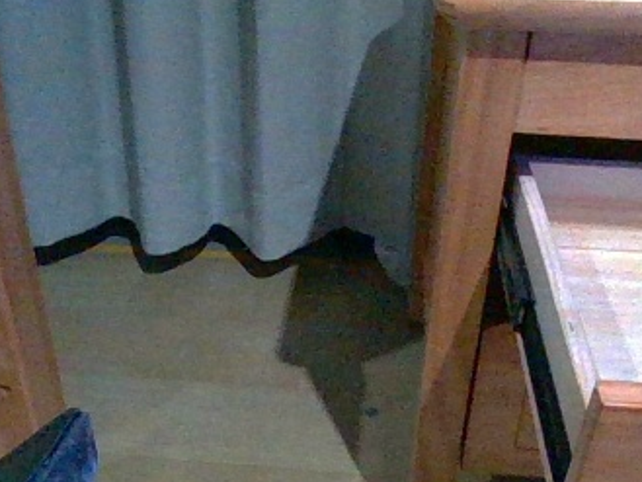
Need depth of the spot at pixel [262, 404] from the camera. (in mm)
The distance from the camera to the spot at pixel [262, 404] is 839 mm.
When you look at this picture and think about how far things are from the camera, which would you say is nearer, the spot at pixel [129, 205] or the spot at pixel [276, 356]?
For the spot at pixel [129, 205] versus the spot at pixel [276, 356], closer to the camera is the spot at pixel [276, 356].
the depth at the spot at pixel [190, 242] in mm?
The distance from the camera to the spot at pixel [190, 242] is 1053 mm.
Range to the spot at pixel [348, 281] in mm?
From the lens, the spot at pixel [348, 281] is about 1080 mm away.
